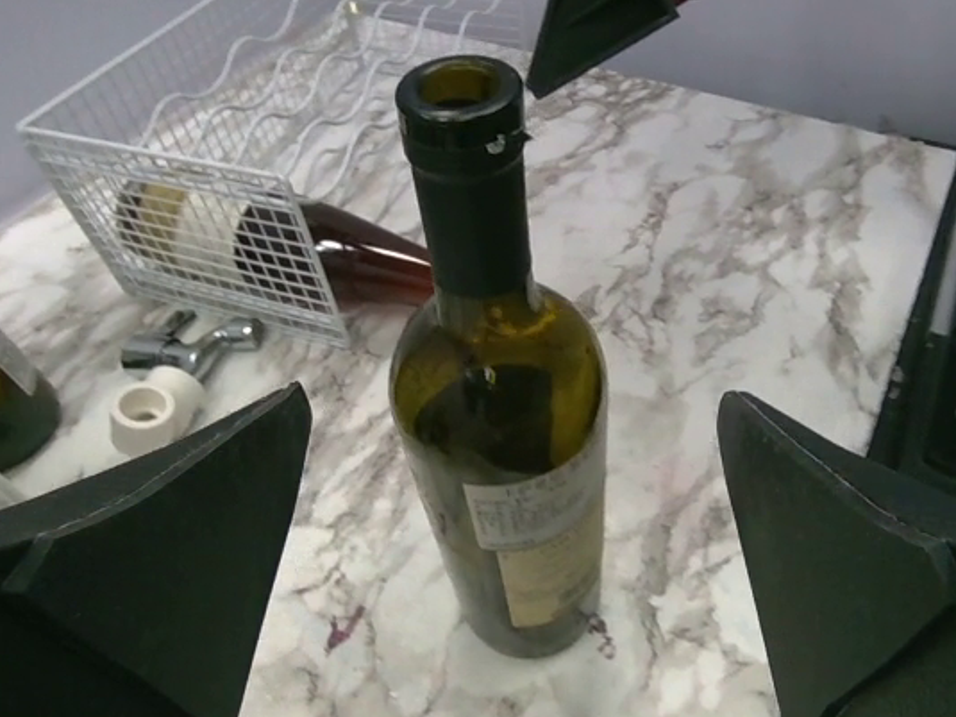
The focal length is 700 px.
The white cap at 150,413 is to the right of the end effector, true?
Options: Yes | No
No
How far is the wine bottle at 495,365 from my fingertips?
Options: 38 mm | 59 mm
59 mm
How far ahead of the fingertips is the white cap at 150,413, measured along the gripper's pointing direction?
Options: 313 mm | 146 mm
146 mm
